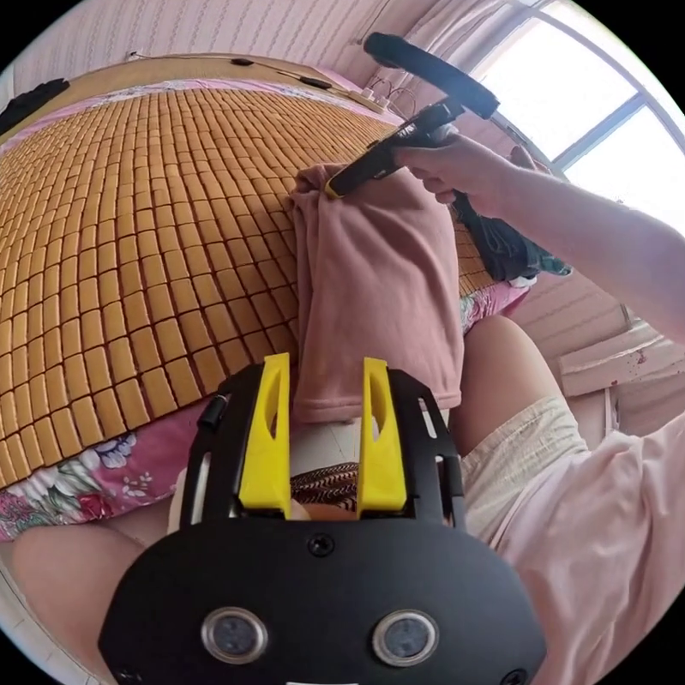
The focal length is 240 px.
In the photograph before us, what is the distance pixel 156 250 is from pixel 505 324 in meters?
0.548

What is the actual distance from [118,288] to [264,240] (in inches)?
6.54

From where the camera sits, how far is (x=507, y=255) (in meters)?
0.494

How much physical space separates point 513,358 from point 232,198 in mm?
468

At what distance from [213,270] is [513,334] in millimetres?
472

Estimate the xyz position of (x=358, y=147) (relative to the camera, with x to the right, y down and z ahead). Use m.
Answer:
(0.047, -0.497, 0.501)

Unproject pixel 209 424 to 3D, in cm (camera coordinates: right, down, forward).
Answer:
(-4.7, 2.9, 7.4)

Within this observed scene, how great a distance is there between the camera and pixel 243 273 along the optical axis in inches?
9.05

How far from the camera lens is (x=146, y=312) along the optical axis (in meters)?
0.168

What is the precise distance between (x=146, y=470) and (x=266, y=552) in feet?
0.598

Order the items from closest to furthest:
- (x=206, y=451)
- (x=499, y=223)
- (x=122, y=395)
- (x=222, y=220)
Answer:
(x=206, y=451) < (x=122, y=395) < (x=222, y=220) < (x=499, y=223)

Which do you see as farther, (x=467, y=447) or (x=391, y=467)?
(x=467, y=447)

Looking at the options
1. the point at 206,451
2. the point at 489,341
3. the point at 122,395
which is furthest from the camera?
the point at 489,341

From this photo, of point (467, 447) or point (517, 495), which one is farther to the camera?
point (467, 447)

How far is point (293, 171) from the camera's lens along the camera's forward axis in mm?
338

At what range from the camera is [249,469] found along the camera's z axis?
0.063 m

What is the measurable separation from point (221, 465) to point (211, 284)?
0.640 feet

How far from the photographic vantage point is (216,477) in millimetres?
59

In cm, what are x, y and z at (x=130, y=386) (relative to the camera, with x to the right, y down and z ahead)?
(-16.7, 3.2, 14.4)

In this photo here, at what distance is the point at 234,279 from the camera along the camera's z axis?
8.77 inches

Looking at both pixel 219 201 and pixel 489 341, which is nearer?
pixel 219 201

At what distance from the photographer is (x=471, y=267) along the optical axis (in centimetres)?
48.7

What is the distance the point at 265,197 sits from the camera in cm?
28.6
